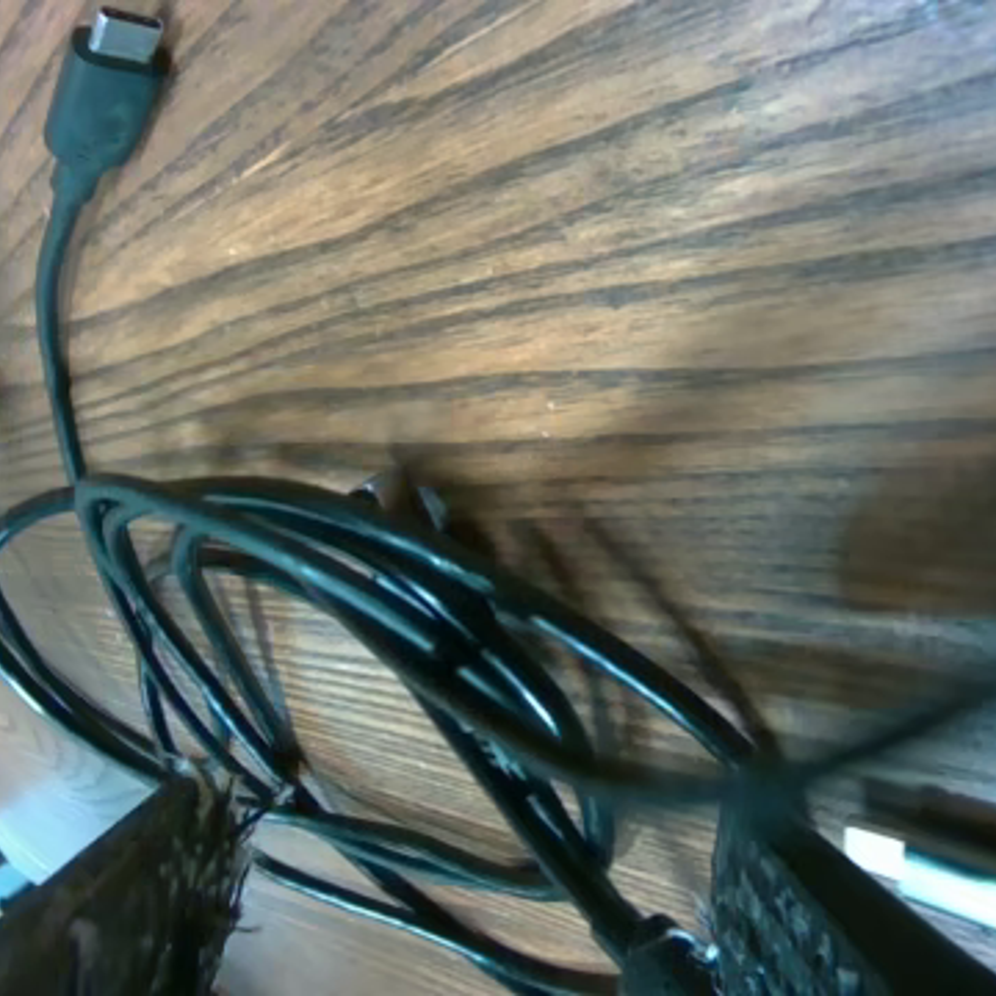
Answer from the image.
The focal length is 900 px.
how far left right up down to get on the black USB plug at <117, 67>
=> Left by 0.052m, then up by 0.074m.
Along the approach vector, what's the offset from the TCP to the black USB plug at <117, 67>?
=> 0.066m.
